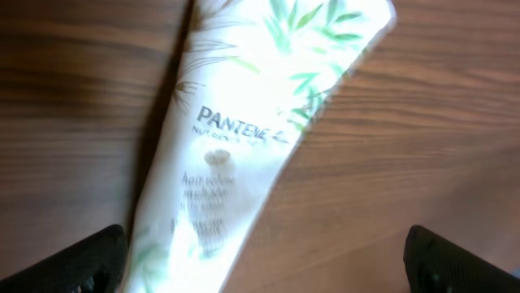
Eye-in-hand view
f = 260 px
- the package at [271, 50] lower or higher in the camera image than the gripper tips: higher
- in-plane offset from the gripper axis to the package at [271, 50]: right 5 mm; up 60 mm
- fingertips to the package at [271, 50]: 75 mm
